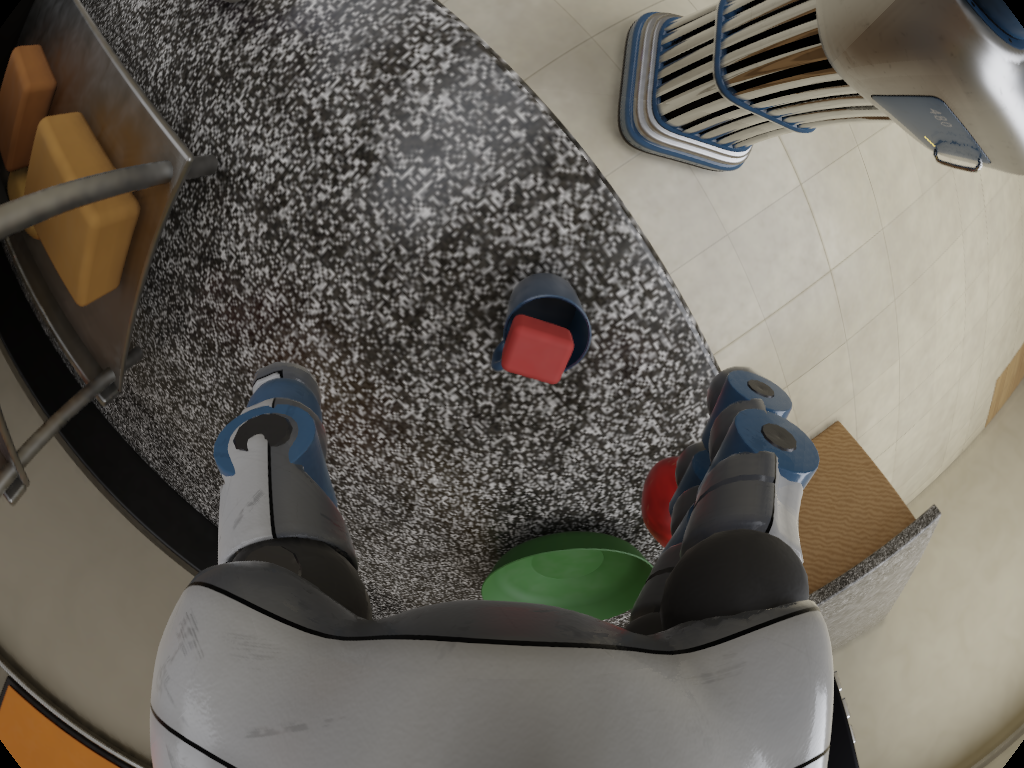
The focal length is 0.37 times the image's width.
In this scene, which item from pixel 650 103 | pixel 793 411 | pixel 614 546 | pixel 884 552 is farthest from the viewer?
pixel 793 411

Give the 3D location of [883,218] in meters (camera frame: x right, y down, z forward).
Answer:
(1.815, -0.809, 1.057)

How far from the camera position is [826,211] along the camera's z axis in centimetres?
110.9

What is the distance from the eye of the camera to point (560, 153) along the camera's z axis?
361 mm

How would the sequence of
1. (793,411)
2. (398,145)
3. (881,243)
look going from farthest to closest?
1. (793,411)
2. (881,243)
3. (398,145)

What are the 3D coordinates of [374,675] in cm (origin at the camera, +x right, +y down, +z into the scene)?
(-1.2, 2.6, 2.5)

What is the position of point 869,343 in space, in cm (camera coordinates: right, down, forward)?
(198.9, -22.5, 141.0)

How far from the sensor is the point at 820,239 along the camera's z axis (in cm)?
117.9

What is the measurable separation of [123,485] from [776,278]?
7.946 feet

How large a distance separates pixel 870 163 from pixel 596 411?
1.90 metres

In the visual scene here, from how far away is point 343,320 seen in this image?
0.48 metres

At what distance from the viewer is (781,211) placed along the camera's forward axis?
3.766 ft

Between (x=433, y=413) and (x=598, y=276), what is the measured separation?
30.6cm

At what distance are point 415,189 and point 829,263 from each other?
181.1 cm

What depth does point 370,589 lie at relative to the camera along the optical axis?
0.89 m

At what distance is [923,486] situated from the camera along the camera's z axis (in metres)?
2.13

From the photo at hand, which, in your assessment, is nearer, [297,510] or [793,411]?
[297,510]

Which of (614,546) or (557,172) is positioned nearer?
(557,172)

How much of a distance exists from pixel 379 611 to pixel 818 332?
7.203 feet

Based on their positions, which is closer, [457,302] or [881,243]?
[457,302]

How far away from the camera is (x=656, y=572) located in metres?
0.08

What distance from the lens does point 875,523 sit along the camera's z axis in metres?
1.15

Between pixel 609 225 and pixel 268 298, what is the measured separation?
0.47 meters
